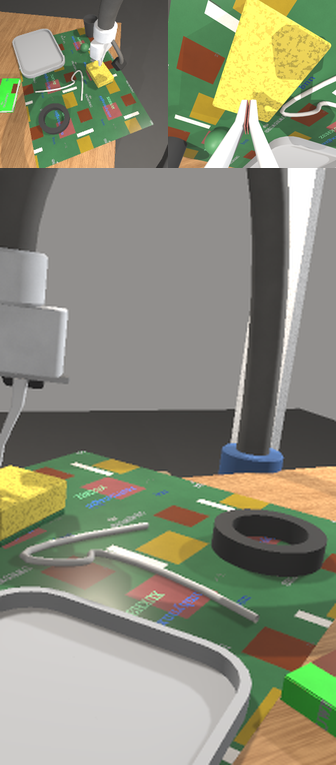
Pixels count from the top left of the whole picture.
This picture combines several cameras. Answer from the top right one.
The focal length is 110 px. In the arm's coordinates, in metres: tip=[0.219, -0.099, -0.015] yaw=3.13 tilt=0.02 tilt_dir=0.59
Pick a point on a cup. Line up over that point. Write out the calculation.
Cup: at (168, 153)
Spot straight below the gripper: (251, 88)
Offset right in the picture ≈ -0.164 m
Offset up in the picture ≈ -0.158 m
Picture right, in the arm's axes = (cos(yaw), sin(yaw)) = (cos(3.13), sin(3.13)) = (-1.000, 0.012)
Picture up, in the arm's axes = (-sin(yaw), cos(yaw)) = (-0.012, -1.000)
Move = offset right · picture right + offset up · picture up = -0.164 · (-1.000, 0.012) + (-0.158) · (-0.012, -1.000) = (0.166, 0.156) m
New position = tip + move = (0.219, -0.099) + (0.166, 0.156) = (0.385, 0.057) m
Length of the move = √(0.166² + 0.156²) = 0.228 m
Lined up to begin with (within 0.02 m)? 0.228 ≥ 0.02, so no
